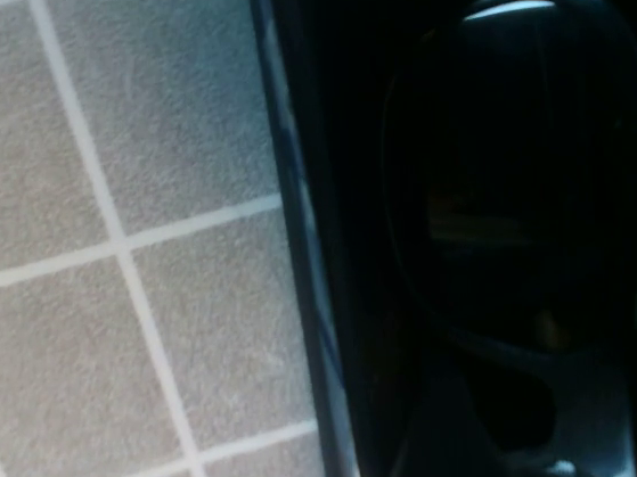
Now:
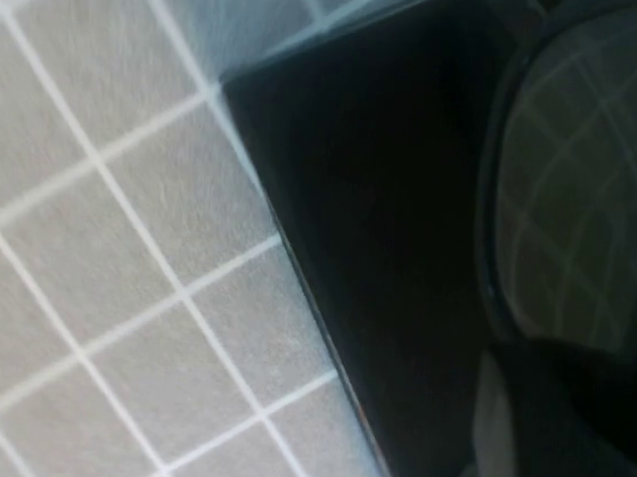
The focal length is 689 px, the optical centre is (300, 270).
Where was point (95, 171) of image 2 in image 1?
[25, 0]
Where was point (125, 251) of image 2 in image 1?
[43, 150]
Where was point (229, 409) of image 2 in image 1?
[145, 441]
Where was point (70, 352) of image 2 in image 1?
out of view
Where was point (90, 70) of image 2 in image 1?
out of view
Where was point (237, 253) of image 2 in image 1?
[226, 203]
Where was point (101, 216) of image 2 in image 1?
[17, 81]
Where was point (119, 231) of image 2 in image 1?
[40, 114]
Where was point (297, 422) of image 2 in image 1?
out of view
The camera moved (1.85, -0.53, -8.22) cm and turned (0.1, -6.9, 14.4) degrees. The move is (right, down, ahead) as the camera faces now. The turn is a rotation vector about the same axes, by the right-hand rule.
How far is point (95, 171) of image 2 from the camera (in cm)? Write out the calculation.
Same point in image 1: (25, 0)
Lens distortion: small
Without the rotation = (25, 0) rotated by (-0.1, 6.9, -14.4) degrees = (62, 77)
Disparity in y = 77 - 171 = -94 px
Pixels from centre = 77 - 270 = -193 px
Depth = (focal length * move down - pixels from centre * move ahead) / disparity = (689 * (-0.53) - (-193) * (-8.22)) / (-94) = (-365.17 - 1586.46) / (-94) = -1951.63 / (-94) = 20.8 cm
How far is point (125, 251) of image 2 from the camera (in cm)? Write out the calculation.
Same point in image 1: (43, 150)
Lens distortion: small
Without the rotation = (43, 150) rotated by (-0.1, 6.9, -14.4) degrees = (113, 211)
Disparity in y = 211 - 251 = -40 px
Pixels from centre = 211 - 270 = -59 px
Depth = (focal length * move down - pixels from centre * move ahead) / disparity = (689 * (-0.53) - (-59) * (-8.22)) / (-40) = (-365.17 - 484.98) / (-40) = -850.15 / (-40) = 21.3 cm
